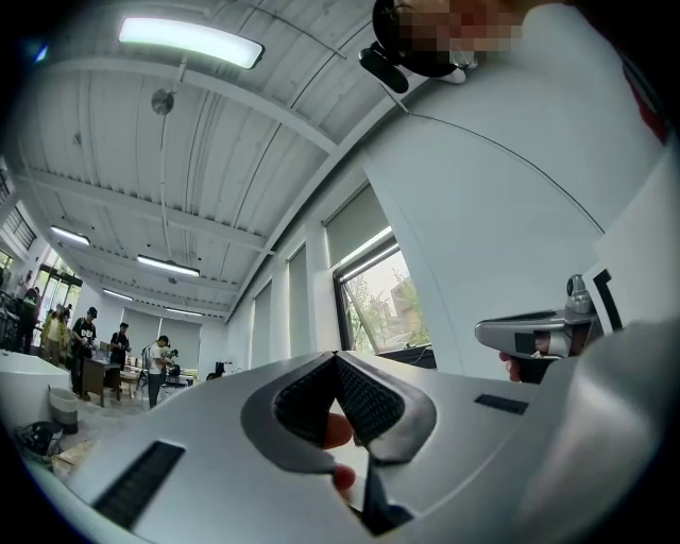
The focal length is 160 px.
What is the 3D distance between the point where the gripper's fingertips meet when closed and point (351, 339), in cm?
125.0

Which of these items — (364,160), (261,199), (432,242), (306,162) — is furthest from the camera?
(261,199)

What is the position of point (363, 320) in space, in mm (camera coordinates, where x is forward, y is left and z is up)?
(1454, -240, -445)

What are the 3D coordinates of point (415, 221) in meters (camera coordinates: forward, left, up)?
(0.735, -0.388, 0.257)

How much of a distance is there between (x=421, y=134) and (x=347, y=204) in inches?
35.08

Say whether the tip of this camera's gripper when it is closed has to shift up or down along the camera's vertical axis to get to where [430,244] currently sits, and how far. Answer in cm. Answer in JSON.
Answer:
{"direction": "up", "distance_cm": 17.9}

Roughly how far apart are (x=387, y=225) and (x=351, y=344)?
3.188 ft

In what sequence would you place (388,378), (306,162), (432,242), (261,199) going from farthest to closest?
(261,199)
(306,162)
(432,242)
(388,378)

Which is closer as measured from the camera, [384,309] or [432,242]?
[432,242]

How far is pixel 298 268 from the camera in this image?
2013 millimetres

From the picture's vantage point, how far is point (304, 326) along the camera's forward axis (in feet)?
5.304

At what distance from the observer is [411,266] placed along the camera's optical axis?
2.299 ft

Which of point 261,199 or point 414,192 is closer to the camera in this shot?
point 414,192

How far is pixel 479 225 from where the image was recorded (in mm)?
510

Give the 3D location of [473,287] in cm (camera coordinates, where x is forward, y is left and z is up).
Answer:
(49.2, -50.2, -5.4)

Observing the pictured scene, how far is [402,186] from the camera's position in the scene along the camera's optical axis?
84.4 centimetres

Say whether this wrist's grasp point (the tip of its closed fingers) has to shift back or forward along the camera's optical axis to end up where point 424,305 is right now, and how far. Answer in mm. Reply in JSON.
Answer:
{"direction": "forward", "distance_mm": 502}

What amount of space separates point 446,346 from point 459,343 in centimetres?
4.9

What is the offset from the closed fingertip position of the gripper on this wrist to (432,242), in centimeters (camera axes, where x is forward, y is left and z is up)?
(53.9, -41.5, 18.8)

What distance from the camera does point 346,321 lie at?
4.267 feet

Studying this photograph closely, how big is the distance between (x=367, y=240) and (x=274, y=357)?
1.639 meters

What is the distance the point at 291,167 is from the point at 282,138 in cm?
30.6

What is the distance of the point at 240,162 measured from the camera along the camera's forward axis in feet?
4.088

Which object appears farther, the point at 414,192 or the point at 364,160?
the point at 364,160

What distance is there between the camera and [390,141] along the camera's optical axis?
1.006 meters

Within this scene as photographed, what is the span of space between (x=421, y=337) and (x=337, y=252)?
1018 millimetres

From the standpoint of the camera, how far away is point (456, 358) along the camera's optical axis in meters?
0.466
